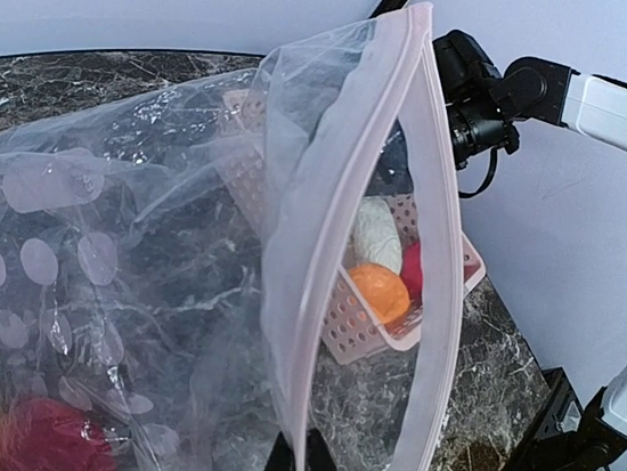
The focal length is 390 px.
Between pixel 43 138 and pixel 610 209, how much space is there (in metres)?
0.749

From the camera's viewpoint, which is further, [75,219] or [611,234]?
[611,234]

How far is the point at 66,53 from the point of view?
1.299 ft

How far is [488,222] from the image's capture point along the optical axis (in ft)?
2.117

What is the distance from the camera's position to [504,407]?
44.5cm

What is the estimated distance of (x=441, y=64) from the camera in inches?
14.62

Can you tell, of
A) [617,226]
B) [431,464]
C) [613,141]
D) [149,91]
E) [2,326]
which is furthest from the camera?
[617,226]

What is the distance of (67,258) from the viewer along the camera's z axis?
0.267 m

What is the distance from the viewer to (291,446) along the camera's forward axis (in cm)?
7.8

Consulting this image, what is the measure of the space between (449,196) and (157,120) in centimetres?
36.7

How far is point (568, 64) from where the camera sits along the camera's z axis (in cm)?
48.6

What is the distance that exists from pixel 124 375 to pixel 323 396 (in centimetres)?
17.5

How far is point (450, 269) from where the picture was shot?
108 mm

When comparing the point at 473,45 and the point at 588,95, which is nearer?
the point at 588,95

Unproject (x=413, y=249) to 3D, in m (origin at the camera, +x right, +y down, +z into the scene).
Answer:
(0.113, 0.015, 0.433)

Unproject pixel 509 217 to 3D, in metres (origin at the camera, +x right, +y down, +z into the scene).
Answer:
(0.336, -0.031, 0.615)

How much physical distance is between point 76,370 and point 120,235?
0.395 feet

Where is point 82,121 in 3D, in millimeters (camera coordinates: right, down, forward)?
(-240, -121, 348)

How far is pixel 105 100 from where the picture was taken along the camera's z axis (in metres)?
0.388

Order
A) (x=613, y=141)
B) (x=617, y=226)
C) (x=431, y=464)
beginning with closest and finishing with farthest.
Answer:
(x=613, y=141), (x=431, y=464), (x=617, y=226)

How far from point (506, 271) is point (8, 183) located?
0.720 metres

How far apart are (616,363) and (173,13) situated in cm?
88.6

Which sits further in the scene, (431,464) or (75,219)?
(431,464)
